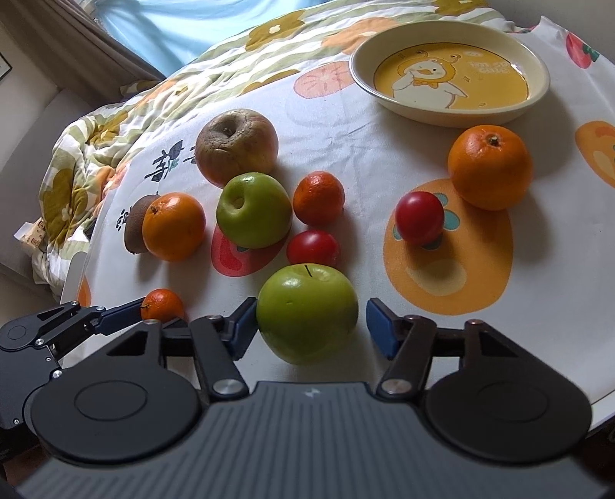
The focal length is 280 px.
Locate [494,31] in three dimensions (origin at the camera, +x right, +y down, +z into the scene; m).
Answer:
(0.206, -0.230, 0.208)

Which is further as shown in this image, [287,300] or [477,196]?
[477,196]

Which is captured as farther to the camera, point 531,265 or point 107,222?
point 107,222

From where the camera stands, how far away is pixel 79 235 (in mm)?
732

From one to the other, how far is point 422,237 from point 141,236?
244 millimetres

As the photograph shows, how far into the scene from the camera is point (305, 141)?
258 mm

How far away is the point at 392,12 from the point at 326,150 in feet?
2.900

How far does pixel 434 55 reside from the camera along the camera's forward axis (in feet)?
0.835

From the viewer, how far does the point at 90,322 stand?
0.517 feet

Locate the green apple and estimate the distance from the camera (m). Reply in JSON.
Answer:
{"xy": [306, 312], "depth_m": 0.116}

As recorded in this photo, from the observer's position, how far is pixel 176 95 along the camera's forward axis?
926 mm

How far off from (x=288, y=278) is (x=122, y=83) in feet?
6.261

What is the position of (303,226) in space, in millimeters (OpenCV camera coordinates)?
(-5, -7, 210)

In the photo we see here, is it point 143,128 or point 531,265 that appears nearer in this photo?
point 531,265

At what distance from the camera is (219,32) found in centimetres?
122.9

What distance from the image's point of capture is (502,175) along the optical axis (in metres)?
0.137

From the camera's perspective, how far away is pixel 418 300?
6.21 inches

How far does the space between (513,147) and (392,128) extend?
0.115 m
